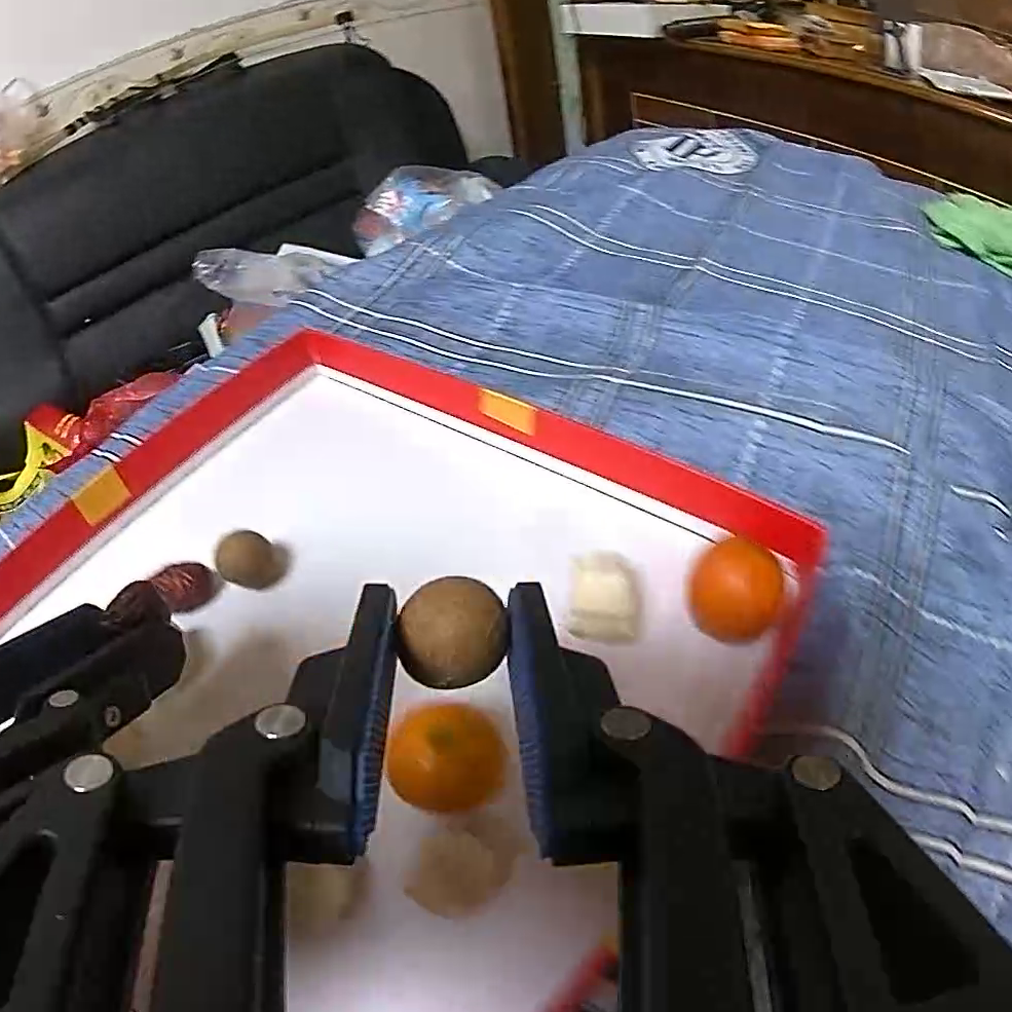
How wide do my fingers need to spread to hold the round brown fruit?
19 mm
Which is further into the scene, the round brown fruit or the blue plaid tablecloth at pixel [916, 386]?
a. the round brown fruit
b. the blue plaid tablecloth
b
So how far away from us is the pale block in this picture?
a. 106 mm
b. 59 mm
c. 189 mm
c
